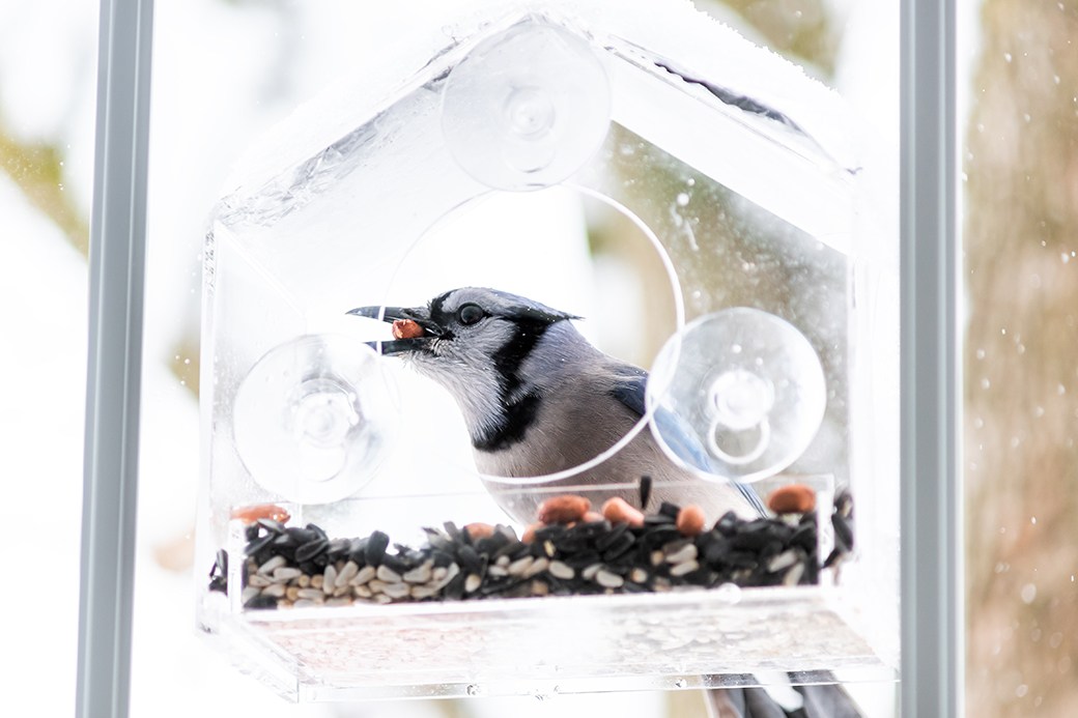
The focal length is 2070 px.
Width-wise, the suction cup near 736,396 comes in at 4 cm.
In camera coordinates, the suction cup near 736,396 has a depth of 50 cm.
